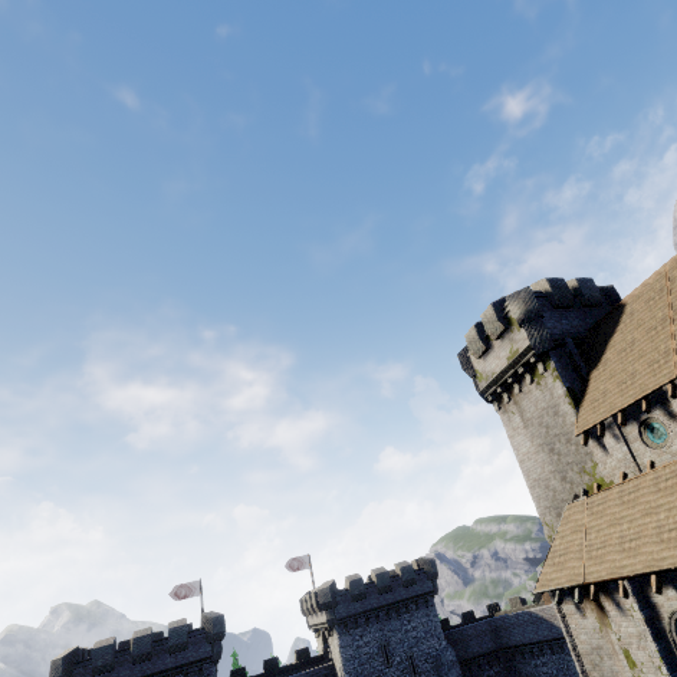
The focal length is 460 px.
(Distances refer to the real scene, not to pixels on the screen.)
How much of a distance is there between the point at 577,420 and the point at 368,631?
2999cm

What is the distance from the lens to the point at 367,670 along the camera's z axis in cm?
3771

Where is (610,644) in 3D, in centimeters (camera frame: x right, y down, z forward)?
(1071, 1206, 1632)

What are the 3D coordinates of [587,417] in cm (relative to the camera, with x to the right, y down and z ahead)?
(1194, 382, 2061)

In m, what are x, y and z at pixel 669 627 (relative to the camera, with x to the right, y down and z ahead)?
(11.24, 9.83, 13.92)

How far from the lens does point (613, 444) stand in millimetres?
19219

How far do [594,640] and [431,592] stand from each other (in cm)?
2756

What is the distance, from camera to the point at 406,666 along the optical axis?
1511 inches

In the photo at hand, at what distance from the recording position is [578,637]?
58.6ft

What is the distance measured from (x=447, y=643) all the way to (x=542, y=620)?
9023 millimetres

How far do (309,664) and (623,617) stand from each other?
36313 mm

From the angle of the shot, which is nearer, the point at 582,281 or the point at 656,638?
the point at 656,638

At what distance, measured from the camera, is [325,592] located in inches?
1569

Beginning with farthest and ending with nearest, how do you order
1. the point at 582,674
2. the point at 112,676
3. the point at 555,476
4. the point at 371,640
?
the point at 371,640 > the point at 112,676 > the point at 555,476 > the point at 582,674

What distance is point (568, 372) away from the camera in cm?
2273

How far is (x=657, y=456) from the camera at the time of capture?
56.9 feet

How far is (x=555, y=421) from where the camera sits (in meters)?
22.8

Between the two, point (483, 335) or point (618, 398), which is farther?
point (483, 335)

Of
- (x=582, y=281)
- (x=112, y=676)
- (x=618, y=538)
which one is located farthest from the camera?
(x=112, y=676)

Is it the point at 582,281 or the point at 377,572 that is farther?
the point at 377,572

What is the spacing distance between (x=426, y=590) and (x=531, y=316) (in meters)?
30.9

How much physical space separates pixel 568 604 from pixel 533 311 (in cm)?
1409

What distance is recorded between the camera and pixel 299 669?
138 feet
